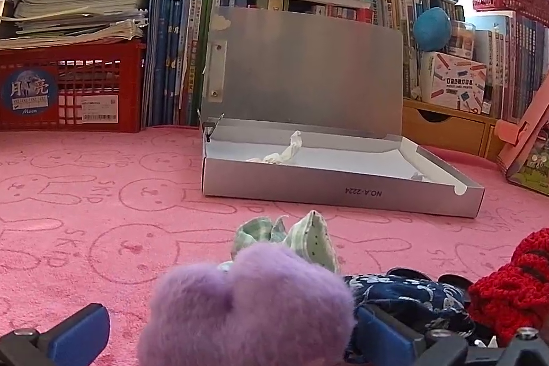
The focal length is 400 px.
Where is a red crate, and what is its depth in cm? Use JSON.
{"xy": [79, 85], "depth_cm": 55.6}
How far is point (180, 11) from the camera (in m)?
0.538
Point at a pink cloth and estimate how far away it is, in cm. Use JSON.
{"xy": [37, 226], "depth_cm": 27.6}
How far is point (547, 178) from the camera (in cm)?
50.5
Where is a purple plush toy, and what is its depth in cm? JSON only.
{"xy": [247, 341], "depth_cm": 12.5}
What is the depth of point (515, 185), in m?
0.538
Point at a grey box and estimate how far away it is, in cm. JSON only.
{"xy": [279, 73], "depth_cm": 58.0}
